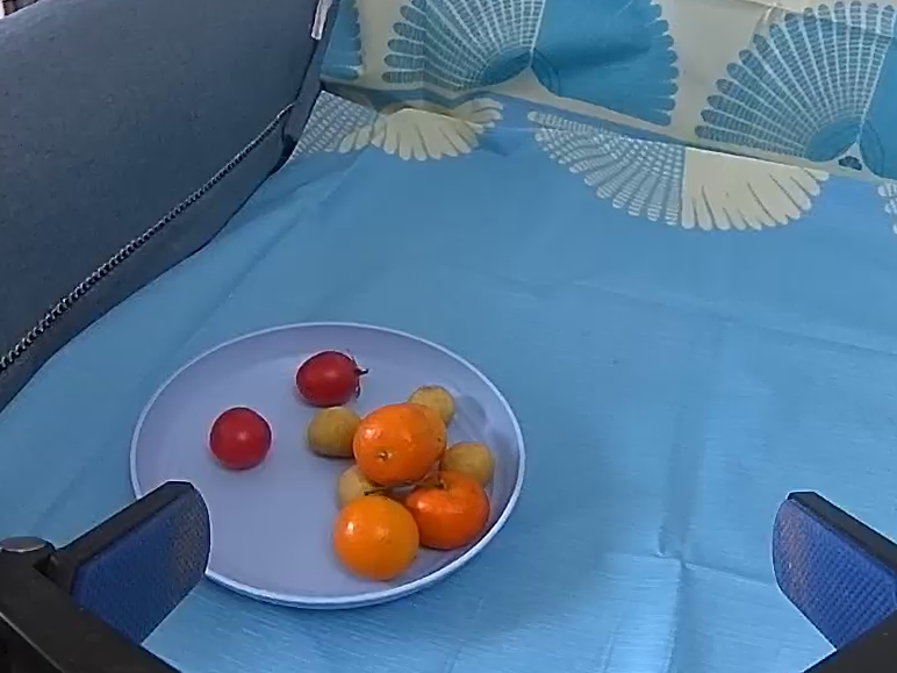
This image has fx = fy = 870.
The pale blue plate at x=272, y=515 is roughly 19.4 cm across.
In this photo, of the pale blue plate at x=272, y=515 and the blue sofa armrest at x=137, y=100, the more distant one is the blue sofa armrest.
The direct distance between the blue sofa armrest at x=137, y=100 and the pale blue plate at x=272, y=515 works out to 29.6 cm.
